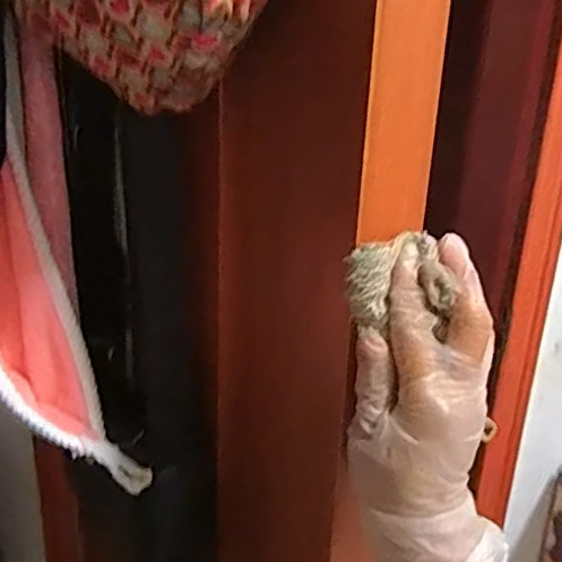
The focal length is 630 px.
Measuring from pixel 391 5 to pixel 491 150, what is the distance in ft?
3.128

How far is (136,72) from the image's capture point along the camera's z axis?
1.117 feet

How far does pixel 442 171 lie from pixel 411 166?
3.241 ft

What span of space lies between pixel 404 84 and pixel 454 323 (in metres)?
0.118

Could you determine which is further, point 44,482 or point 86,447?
point 44,482

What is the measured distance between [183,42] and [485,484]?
50.49 inches

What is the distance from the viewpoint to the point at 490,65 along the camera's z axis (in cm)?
116.1

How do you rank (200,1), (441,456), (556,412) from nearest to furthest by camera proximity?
(200,1) < (441,456) < (556,412)

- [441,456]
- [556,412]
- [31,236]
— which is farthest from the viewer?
[556,412]

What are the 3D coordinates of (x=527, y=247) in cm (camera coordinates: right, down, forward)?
(43.8, -6.4, 114.5)

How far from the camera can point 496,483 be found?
135.1cm

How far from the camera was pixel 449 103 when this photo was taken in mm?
1232

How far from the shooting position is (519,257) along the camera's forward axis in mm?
1156

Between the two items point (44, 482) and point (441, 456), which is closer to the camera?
point (441, 456)

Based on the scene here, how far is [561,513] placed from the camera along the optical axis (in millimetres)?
1369

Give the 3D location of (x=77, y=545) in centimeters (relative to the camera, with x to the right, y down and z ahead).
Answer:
(-46.5, 59.8, 144.5)

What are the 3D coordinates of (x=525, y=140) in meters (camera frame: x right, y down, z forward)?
(0.424, -0.247, 1.108)

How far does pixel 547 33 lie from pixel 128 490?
3.151 feet

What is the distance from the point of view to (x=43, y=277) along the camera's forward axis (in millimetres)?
446

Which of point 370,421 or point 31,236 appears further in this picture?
point 31,236

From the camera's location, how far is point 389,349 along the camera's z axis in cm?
31.0

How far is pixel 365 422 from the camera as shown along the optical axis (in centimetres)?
31.1

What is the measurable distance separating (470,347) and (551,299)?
3.258ft
